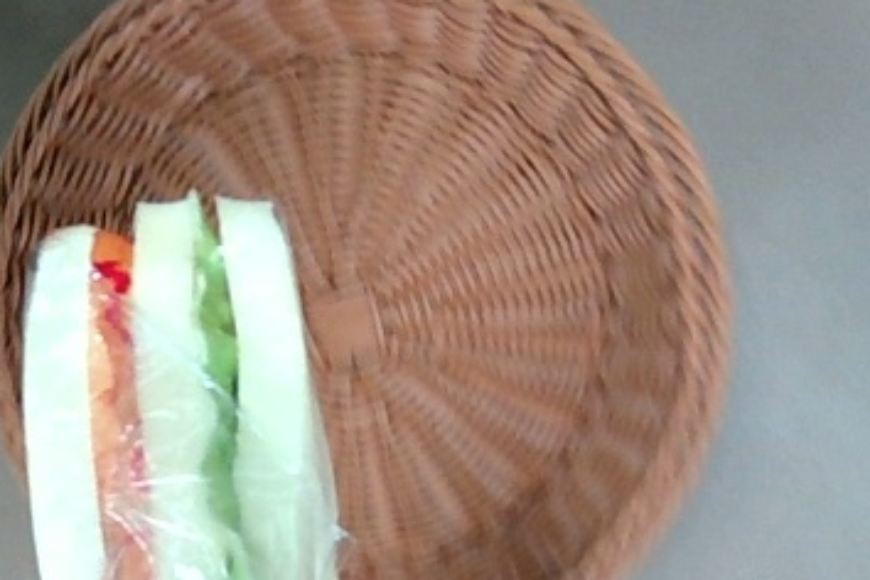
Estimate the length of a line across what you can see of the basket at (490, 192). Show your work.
Physical size: about 28.5 cm
Edges: (44, 83), (693, 473)
Apparent size = sqrt((693 - 44)^2 + (473 - 83)^2) = 757 px
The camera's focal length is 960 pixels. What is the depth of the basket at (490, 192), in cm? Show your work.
Depth = focal length * physical size / apparent size = 960 * 28.5 / 757 = 36.1 cm
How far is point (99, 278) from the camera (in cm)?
15.3
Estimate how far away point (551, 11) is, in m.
0.325
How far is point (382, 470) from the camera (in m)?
0.418
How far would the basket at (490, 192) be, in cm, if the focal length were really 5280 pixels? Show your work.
Depth = focal length * physical size / apparent size = 5280 * 28.5 / 757 = 198.8 cm
